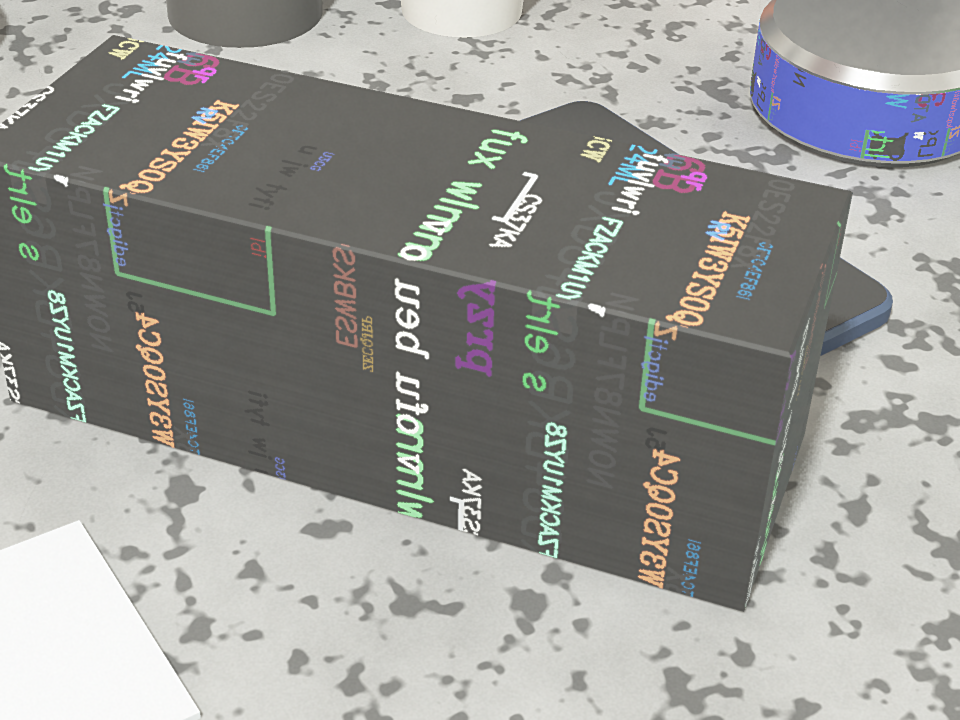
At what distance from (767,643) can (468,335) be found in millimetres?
100

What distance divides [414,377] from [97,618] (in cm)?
9.2

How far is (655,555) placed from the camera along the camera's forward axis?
1.229ft

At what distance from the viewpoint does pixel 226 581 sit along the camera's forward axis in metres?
0.380

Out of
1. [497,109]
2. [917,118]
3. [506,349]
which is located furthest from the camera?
[497,109]

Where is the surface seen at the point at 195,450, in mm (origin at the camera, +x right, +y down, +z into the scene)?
(-74, 24, 413)

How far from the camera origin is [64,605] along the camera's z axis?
0.370 metres

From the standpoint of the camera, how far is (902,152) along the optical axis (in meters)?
0.530

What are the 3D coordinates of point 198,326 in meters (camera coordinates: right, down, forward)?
(-0.069, -0.008, 0.386)

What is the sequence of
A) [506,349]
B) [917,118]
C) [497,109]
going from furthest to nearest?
[497,109], [917,118], [506,349]

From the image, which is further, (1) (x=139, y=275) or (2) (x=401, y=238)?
(1) (x=139, y=275)

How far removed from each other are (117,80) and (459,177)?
0.100m

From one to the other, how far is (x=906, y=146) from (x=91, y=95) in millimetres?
271

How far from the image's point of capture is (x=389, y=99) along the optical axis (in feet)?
1.337

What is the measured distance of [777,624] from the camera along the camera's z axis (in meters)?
0.373

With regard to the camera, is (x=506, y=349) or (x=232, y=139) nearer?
(x=506, y=349)

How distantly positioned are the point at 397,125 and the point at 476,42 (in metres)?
0.216

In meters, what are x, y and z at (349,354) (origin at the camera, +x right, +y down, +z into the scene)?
(-0.031, -0.001, 0.373)

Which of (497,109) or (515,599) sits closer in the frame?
(515,599)

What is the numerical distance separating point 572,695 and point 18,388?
0.174 meters

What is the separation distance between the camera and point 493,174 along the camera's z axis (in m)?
0.380

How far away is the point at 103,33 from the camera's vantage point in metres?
0.601

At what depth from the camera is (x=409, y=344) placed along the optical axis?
364mm
